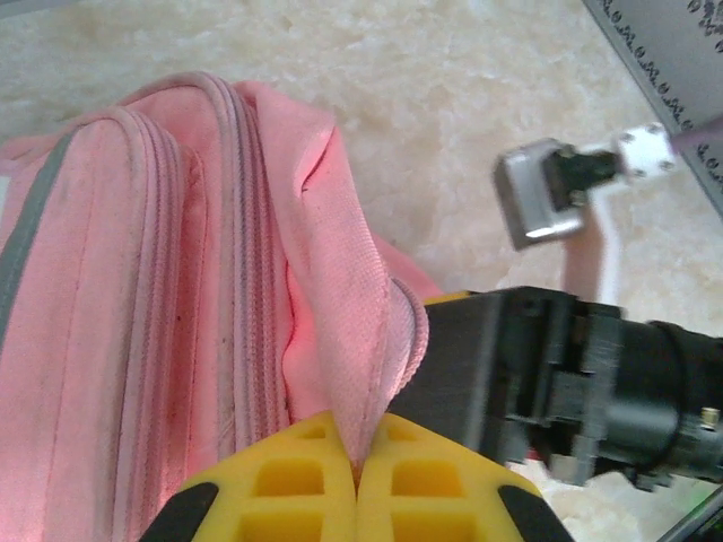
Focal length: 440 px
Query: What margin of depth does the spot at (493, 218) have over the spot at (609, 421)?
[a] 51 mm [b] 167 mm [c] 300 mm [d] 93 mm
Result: [c] 300 mm
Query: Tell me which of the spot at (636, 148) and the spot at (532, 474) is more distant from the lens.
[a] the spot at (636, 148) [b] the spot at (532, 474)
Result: [b] the spot at (532, 474)
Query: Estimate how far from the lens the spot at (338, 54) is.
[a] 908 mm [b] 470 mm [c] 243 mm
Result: [b] 470 mm
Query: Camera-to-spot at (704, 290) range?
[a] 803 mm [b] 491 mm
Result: [b] 491 mm
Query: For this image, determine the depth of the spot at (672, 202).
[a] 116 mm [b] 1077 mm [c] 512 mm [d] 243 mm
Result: [c] 512 mm
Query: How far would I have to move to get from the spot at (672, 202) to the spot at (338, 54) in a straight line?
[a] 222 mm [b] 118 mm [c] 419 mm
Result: [c] 419 mm
